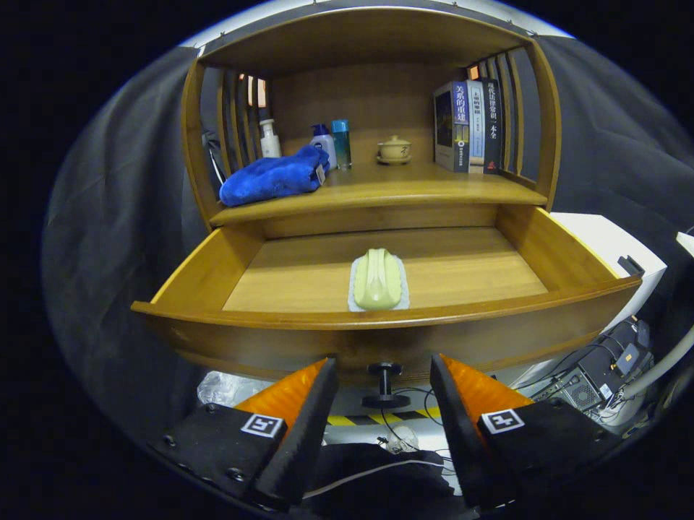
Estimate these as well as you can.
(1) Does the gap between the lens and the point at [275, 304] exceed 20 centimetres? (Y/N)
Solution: Y
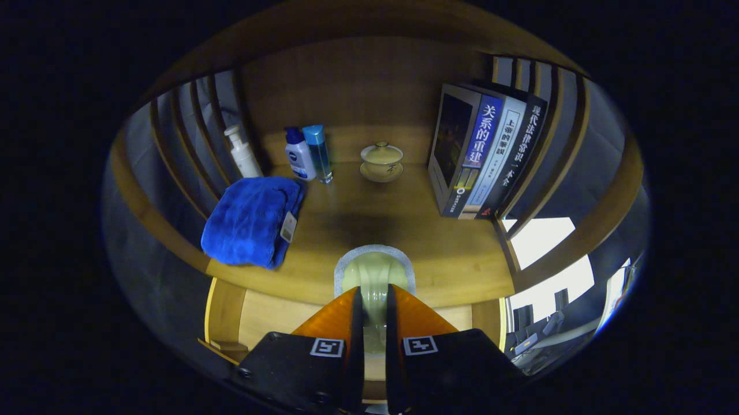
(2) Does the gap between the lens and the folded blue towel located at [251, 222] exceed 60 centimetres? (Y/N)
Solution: N
